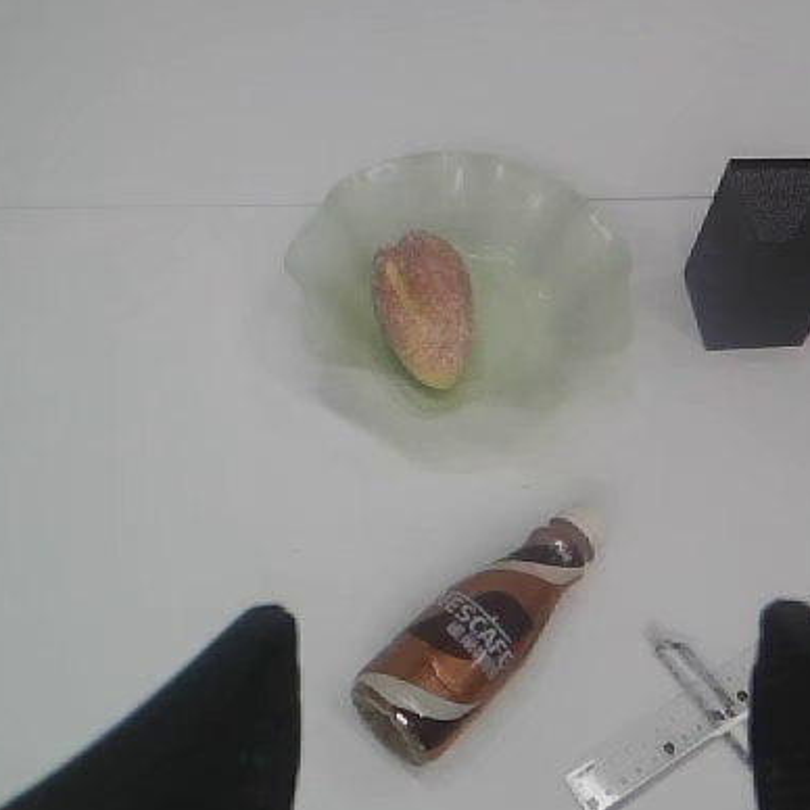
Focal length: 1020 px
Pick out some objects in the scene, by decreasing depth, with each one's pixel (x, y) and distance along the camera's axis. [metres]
- translucent green bowl: [552, 280]; 0.703 m
- brown bottle: [426, 687]; 0.496 m

